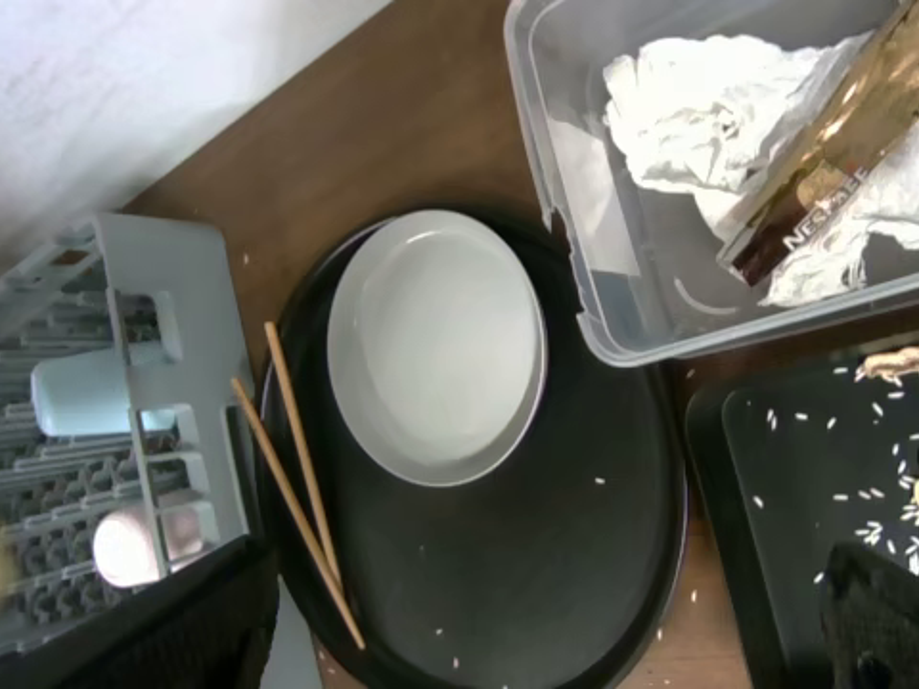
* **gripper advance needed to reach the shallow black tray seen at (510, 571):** 24.4 centimetres
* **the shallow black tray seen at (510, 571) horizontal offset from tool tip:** Left by 2.6 centimetres
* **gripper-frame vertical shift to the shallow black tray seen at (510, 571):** Down by 24.1 centimetres
